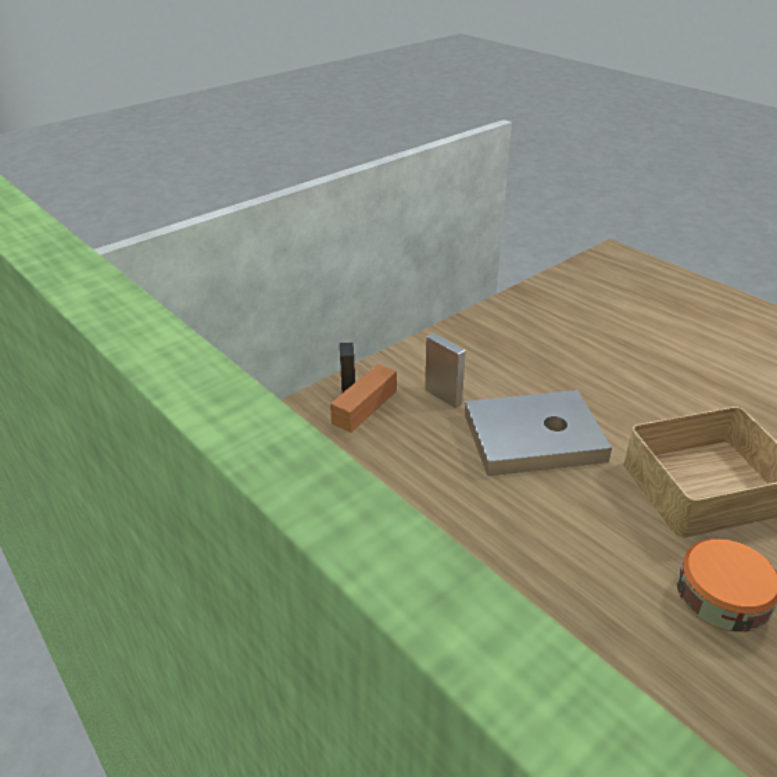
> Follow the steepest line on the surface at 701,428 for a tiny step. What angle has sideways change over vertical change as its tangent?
~0 deg
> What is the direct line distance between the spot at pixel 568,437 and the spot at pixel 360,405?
~0.24 metres
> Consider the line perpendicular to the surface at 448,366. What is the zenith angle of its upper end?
~90 deg
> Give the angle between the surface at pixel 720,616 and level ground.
~90 deg
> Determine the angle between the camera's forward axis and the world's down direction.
~53 deg
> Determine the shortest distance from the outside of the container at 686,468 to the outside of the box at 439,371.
~0.21 metres
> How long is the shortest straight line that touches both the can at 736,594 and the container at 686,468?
~0.03 metres
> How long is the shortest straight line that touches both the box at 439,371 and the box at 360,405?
~0.04 metres
